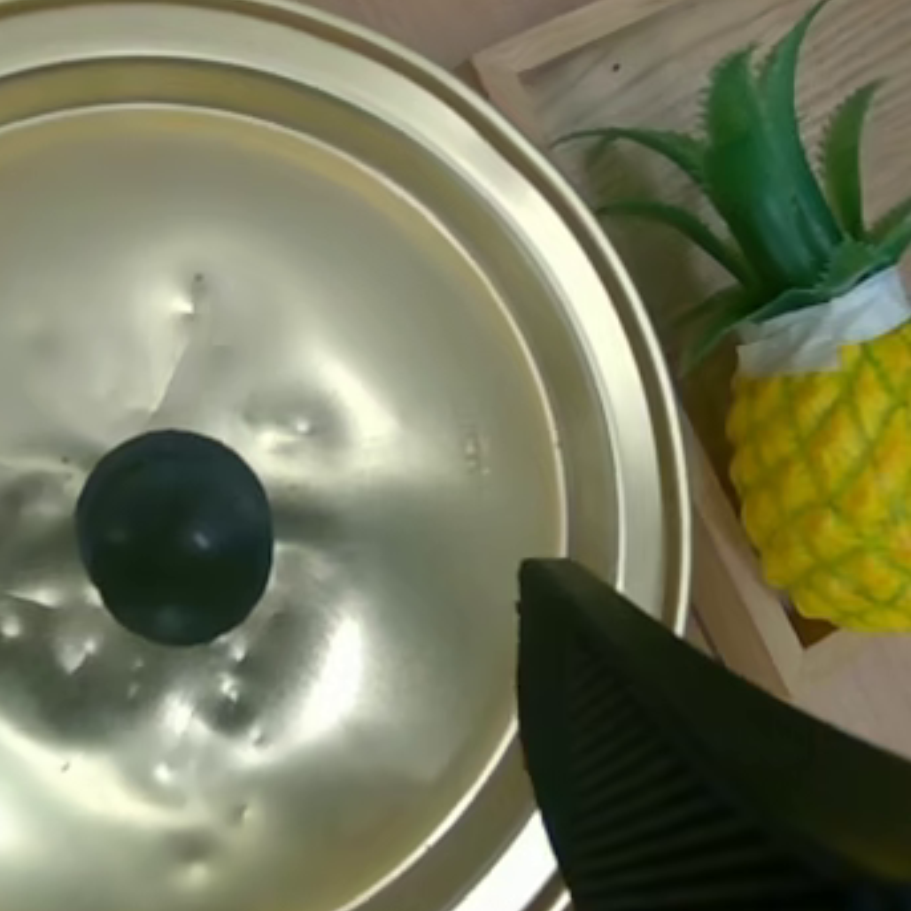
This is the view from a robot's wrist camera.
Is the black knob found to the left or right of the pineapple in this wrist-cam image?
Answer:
left
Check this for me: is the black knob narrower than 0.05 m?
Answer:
yes
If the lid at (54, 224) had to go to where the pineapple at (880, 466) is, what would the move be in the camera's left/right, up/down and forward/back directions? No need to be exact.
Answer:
0.15 m right, 0.04 m down, 0.04 m forward
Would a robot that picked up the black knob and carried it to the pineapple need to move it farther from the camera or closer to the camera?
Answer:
farther
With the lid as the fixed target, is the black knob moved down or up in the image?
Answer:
up
